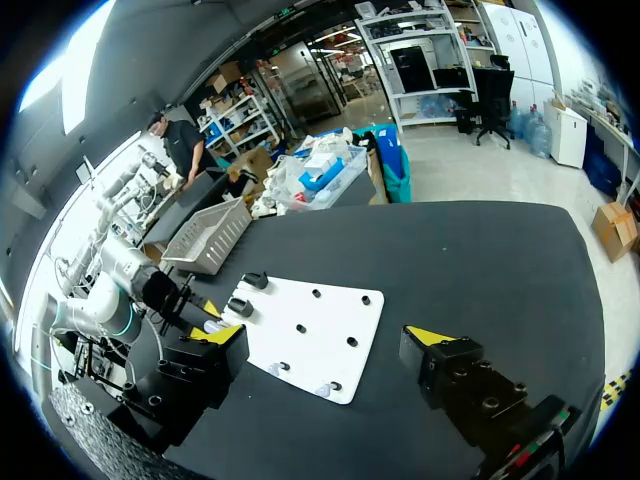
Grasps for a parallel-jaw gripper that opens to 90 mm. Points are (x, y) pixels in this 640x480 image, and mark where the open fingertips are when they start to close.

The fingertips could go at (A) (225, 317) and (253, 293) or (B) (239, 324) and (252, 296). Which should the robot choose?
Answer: B

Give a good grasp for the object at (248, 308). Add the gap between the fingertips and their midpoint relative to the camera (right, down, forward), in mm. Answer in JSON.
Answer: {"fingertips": [[241, 321], [248, 298]], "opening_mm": 48, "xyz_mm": [-144, 107, 354]}

